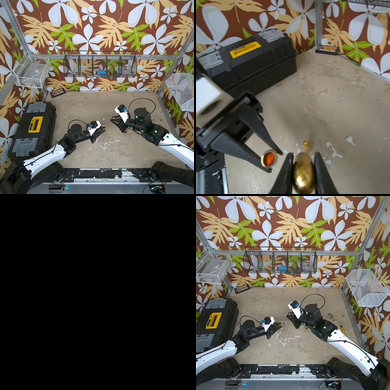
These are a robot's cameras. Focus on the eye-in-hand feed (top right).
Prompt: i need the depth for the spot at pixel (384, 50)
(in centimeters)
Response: 46.0 centimeters

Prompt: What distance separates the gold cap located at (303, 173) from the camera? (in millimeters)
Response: 71 millimeters

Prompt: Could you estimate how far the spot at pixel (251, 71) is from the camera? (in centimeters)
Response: 47.1 centimeters

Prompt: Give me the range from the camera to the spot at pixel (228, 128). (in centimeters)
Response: 15.8 centimeters

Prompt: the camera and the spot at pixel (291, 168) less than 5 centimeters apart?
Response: No

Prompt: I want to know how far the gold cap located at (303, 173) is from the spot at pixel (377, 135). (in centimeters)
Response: 39.0 centimeters

